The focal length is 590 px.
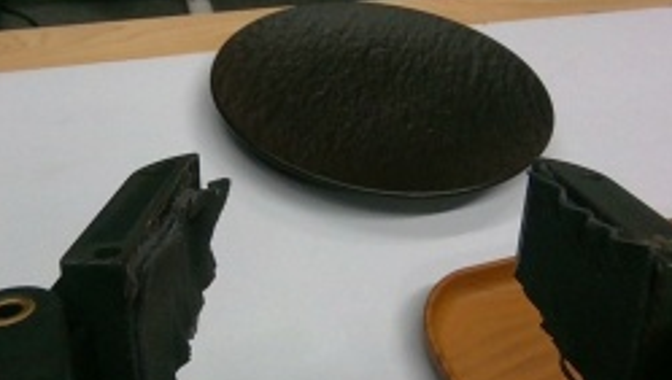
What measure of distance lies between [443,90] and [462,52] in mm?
45

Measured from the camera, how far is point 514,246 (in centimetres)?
30.5

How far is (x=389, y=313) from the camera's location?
0.266 meters

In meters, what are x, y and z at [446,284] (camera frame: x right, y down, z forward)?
(0.049, 0.042, 0.264)

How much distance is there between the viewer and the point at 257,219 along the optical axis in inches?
11.81

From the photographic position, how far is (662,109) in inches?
16.44

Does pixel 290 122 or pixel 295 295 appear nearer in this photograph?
pixel 295 295

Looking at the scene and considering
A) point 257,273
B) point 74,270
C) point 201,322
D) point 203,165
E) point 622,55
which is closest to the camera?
point 74,270

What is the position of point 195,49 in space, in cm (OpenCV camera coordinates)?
(-10.9, -10.9, 45.0)

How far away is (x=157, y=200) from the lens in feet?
0.287

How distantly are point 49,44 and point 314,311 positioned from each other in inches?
12.55

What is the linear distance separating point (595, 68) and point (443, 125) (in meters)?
0.171

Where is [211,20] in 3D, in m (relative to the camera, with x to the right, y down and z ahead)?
(-0.104, -0.143, 0.486)

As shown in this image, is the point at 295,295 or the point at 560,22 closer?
the point at 295,295

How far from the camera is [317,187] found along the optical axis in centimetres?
32.2

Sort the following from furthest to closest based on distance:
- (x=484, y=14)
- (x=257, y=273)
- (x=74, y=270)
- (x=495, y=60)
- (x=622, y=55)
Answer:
(x=484, y=14) > (x=622, y=55) > (x=495, y=60) > (x=257, y=273) > (x=74, y=270)

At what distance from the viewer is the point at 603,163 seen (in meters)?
0.364

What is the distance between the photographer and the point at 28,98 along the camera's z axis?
0.354 m

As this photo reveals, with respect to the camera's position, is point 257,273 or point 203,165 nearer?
point 257,273

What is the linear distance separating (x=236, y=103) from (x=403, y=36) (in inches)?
5.82

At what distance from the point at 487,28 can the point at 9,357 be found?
0.473m

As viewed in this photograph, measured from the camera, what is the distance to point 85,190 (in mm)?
302

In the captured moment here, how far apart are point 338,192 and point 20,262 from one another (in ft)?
0.528
